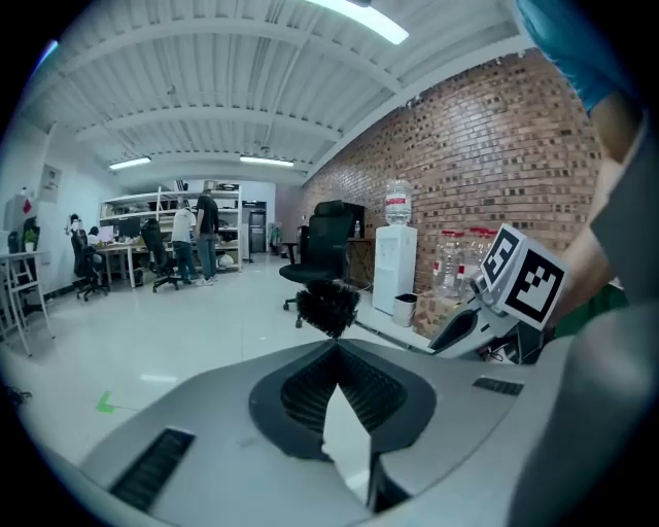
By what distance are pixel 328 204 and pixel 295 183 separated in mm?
3237

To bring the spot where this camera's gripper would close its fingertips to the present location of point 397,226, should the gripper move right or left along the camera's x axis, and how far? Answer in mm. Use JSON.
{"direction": "right", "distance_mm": 559}

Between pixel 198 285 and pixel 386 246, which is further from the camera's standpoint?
pixel 198 285

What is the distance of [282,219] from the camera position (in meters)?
5.370

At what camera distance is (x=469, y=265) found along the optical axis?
843 millimetres

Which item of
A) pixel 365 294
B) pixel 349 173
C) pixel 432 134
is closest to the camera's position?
pixel 432 134

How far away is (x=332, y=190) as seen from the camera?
9.567 feet

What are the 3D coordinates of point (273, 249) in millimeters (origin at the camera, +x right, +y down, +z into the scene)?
(-2263, -356, 5707)

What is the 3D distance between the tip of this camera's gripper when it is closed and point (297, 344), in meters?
1.021

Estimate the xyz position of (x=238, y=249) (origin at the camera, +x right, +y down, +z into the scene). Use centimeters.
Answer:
(-212.7, -21.0, 318.8)

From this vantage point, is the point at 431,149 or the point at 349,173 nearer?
the point at 431,149

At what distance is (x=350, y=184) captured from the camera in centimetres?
238.4

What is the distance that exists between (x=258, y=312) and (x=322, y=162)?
334.6 cm

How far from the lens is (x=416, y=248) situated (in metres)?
1.481

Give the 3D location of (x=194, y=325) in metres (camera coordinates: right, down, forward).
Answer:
(-1.157, 0.561, 0.980)

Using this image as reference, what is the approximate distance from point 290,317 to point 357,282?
49.41 inches

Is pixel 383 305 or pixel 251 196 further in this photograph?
pixel 251 196

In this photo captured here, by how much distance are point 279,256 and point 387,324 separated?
17.865 ft

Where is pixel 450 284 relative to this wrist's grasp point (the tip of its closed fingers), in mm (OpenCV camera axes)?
(888, 143, 895)

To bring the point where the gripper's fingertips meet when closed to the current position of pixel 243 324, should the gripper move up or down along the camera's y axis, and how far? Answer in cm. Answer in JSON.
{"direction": "down", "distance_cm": 49.6}

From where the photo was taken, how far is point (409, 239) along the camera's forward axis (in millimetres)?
1325

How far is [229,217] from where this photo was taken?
10.848ft

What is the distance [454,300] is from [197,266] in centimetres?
428.2

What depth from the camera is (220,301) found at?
5.147 feet

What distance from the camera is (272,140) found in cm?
272.1

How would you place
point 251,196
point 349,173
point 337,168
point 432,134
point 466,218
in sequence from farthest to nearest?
point 251,196 → point 337,168 → point 349,173 → point 432,134 → point 466,218

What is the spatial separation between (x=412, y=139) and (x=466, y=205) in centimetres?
96.2
